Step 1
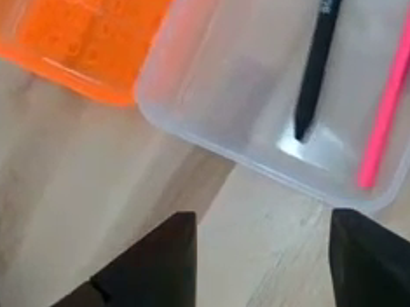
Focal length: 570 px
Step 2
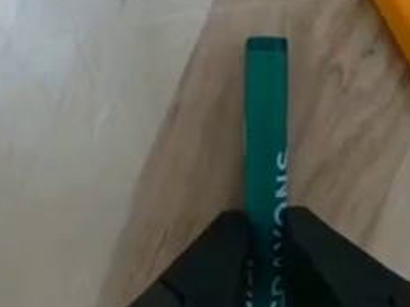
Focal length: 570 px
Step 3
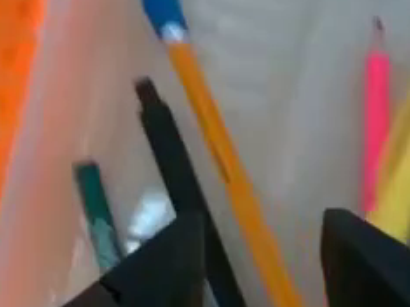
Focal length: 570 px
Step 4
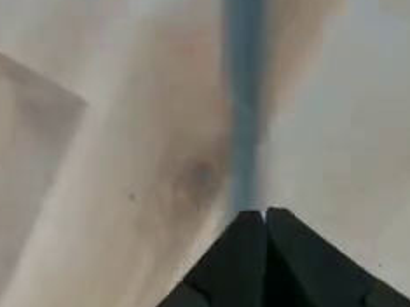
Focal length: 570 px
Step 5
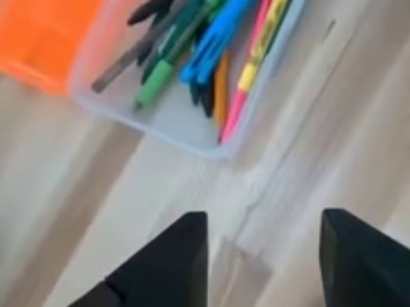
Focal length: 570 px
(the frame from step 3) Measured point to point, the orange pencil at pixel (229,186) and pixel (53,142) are 57mm apart.
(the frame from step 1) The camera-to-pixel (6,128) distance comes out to 357mm.
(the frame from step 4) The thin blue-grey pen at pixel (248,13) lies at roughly 134mm from the camera.
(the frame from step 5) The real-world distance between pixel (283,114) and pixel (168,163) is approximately 88mm.
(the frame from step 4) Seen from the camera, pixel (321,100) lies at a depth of 138mm.
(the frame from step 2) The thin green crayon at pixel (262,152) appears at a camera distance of 92mm.
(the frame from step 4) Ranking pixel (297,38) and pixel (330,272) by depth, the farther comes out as pixel (297,38).
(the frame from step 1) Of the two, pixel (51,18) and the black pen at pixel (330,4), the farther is pixel (51,18).
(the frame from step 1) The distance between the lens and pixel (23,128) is 351mm.
